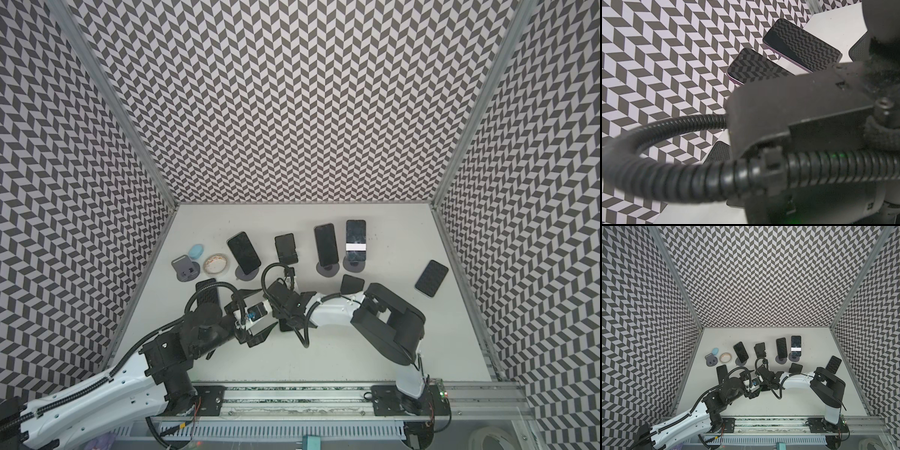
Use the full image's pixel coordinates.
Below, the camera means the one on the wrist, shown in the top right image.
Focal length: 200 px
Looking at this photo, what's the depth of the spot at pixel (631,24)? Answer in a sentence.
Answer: From the lens, the spot at pixel (631,24) is about 58.7 cm away.
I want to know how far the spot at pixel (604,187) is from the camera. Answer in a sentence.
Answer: Measured from the camera, the spot at pixel (604,187) is 57.5 cm away.
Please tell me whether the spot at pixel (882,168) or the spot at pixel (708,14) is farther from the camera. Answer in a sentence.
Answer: Of the spot at pixel (882,168) and the spot at pixel (708,14), the camera is farther from the spot at pixel (708,14).
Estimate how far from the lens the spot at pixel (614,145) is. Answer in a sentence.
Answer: The range from the camera to the spot at pixel (614,145) is 8.3 cm.
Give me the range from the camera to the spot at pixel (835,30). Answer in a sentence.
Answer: The scene depth at the spot at pixel (835,30) is 60.2 cm.
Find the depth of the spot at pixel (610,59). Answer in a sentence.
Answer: The distance from the camera to the spot at pixel (610,59) comes out to 57.5 cm.
